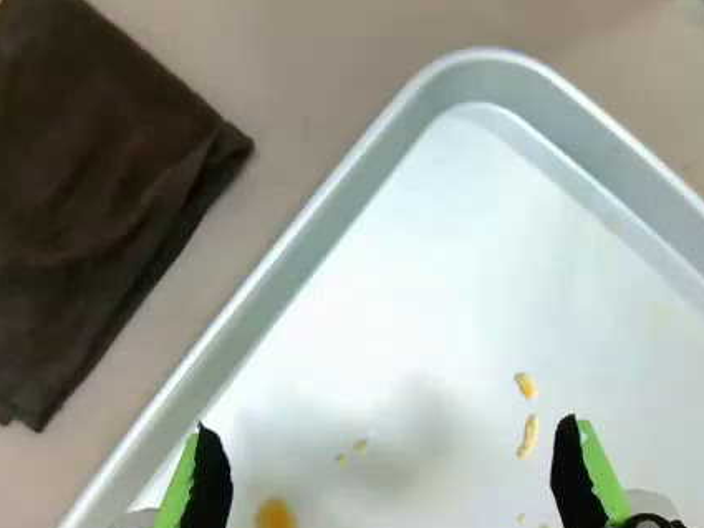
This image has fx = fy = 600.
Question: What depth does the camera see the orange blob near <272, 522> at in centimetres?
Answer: 23.3 centimeters

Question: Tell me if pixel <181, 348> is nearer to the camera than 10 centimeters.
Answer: no

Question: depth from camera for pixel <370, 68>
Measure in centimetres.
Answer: 27.4 centimeters

